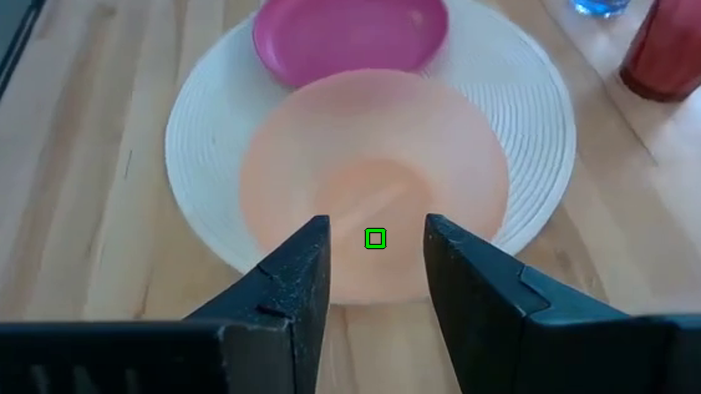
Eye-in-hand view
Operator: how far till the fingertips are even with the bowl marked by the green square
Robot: 17.4 centimetres
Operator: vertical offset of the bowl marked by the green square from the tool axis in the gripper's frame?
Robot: down by 10.3 centimetres
